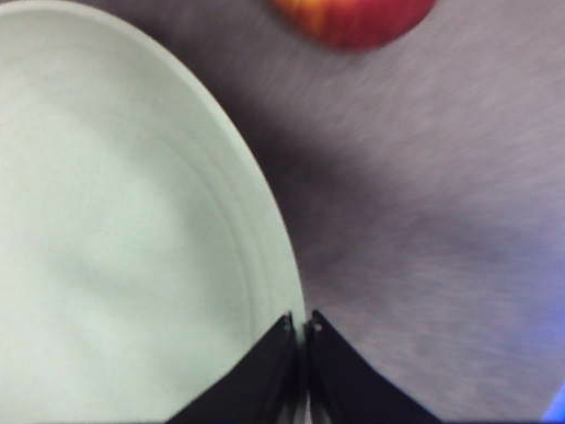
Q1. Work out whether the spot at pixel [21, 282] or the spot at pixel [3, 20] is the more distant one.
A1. spot at pixel [21, 282]

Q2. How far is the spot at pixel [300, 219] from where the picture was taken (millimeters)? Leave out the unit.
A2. 212

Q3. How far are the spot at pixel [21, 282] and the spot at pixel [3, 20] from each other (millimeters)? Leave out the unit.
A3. 102

